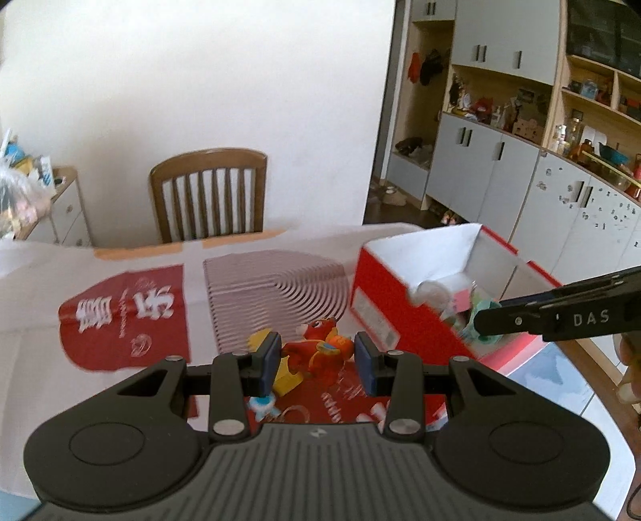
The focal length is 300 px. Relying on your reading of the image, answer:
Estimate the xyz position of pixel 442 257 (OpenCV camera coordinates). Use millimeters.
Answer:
(219, -16, 493)

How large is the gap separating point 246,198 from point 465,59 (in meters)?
2.108

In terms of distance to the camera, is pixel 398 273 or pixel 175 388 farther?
pixel 398 273

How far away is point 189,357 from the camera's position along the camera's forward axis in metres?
0.337

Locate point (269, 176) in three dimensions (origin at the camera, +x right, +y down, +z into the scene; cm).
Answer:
(-19.8, -37.3, 120.3)

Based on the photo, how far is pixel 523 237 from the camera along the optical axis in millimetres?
1748

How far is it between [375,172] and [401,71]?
1159 mm

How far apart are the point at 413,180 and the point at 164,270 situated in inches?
107.25

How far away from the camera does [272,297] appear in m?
0.438

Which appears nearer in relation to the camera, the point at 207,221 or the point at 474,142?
the point at 207,221

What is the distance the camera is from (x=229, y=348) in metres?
0.359

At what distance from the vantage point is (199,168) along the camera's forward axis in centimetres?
102.0

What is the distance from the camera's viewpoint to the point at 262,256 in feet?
1.719

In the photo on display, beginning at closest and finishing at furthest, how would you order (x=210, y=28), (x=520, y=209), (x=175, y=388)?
(x=175, y=388) < (x=210, y=28) < (x=520, y=209)

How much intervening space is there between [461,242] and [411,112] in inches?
112.04

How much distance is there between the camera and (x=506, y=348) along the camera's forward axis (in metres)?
0.267

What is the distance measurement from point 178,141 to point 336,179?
0.711m

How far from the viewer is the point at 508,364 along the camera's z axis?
361 millimetres

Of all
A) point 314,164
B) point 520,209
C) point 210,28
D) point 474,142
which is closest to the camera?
point 210,28

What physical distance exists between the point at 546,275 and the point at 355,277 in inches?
12.66

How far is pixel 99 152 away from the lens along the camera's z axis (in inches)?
33.05

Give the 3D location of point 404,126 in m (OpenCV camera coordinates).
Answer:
(0.926, -1.477, 2.838)

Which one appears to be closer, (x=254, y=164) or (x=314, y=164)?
(x=254, y=164)
